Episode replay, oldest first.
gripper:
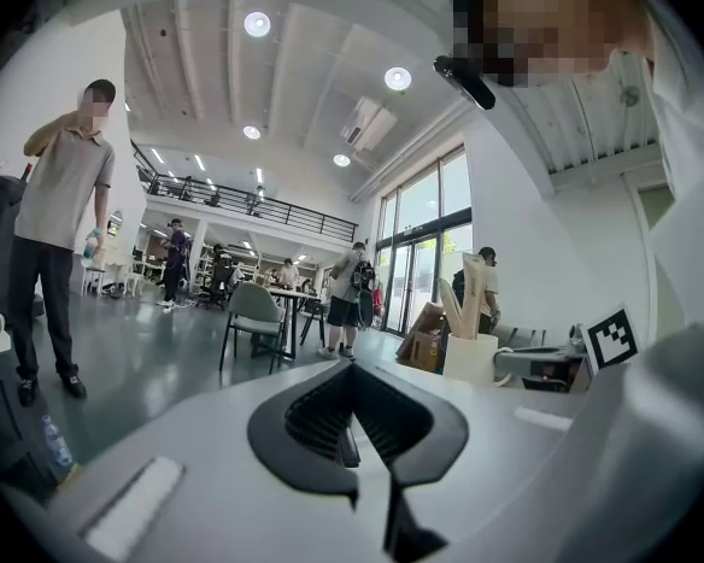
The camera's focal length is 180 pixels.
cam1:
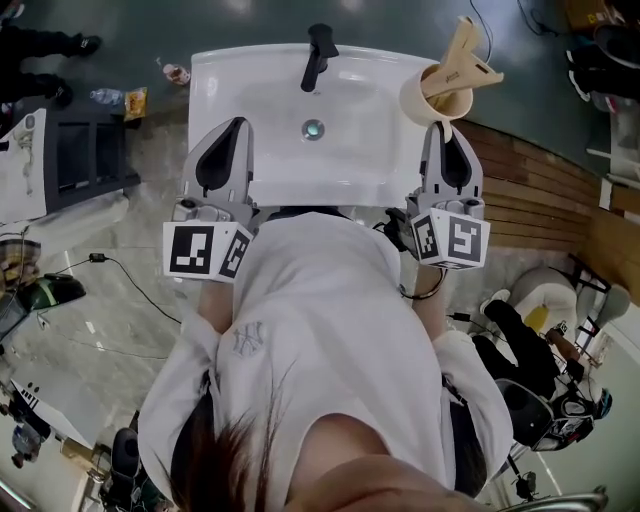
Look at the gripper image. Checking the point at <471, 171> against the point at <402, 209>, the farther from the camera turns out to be the point at <402, 209>.
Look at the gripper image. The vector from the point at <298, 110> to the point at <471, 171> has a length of 5.43 m.
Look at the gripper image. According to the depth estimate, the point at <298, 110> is 4.28 m from the camera.
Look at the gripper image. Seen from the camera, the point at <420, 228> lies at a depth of 4.29 m.
